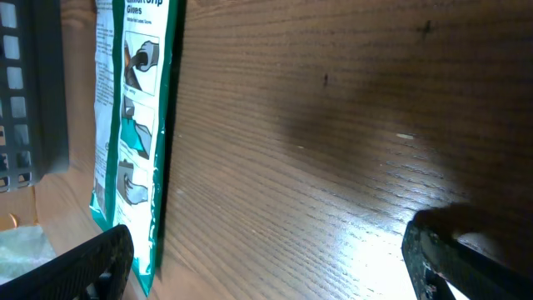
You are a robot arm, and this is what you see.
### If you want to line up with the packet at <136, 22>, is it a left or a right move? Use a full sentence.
To reach the packet at <136, 22>, the hand has to go left.

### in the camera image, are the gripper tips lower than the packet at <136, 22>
Yes.

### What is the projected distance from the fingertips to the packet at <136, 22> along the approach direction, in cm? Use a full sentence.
The approach-axis offset between the TCP and the packet at <136, 22> is 14.3 centimeters.

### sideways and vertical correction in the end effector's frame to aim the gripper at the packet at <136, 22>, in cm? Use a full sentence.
Aligning the claw with the packet at <136, 22> in gripper coordinates takes 9.4 centimeters left and 7.4 centimeters up.

